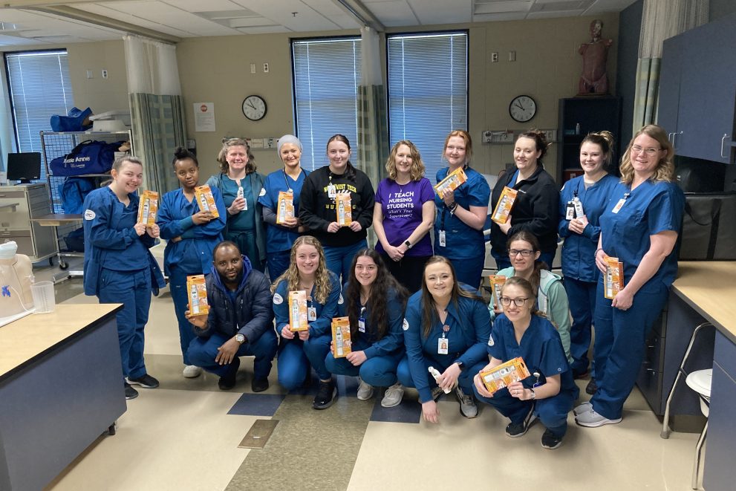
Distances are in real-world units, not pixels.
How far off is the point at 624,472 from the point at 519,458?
45 centimetres

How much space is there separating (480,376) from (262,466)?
3.58ft

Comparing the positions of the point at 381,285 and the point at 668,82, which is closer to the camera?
the point at 381,285

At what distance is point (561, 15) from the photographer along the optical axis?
6.05m

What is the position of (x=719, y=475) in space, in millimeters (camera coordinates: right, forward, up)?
(1334, 2143, -872)

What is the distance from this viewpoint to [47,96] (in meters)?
7.57

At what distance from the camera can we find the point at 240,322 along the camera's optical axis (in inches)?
130

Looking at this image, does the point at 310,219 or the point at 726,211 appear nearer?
the point at 726,211

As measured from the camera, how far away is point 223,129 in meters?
7.24

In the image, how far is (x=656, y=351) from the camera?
112 inches

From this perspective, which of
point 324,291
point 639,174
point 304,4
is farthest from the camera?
point 304,4

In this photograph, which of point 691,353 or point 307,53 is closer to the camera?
point 691,353

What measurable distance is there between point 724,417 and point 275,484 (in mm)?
1823

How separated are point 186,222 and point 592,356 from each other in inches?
107

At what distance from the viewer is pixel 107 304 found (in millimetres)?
2945

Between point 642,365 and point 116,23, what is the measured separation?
5.59 m

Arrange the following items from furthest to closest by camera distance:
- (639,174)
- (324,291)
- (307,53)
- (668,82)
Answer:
(307,53) → (668,82) → (324,291) → (639,174)

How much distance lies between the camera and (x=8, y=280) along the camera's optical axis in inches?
105

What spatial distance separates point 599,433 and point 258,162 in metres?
5.49

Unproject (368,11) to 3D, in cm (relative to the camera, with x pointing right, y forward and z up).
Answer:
(0, 552, 229)

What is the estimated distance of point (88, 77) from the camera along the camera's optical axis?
23.8 feet

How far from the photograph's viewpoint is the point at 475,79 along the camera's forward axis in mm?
6566

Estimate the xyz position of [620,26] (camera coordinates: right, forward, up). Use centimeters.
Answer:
(268, 598, 232)
